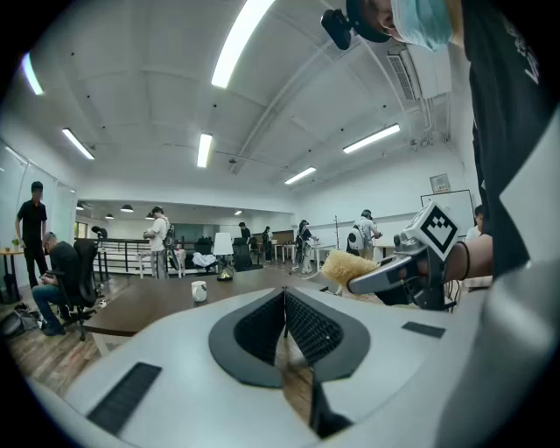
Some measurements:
Depth comparison of pixel x=364, y=143 and the cup at pixel x=199, y=290: the farther is pixel x=364, y=143.
The distance between the camera and pixel x=395, y=215 comes out to nine feet.
Looking through the camera, pixel x=188, y=157 is about eleven feet away.
From the camera's viewpoint, the closer of pixel x=216, y=240 and pixel x=280, y=202 is pixel x=216, y=240.
In camera coordinates, pixel x=281, y=211 has a depth of eighteen feet.
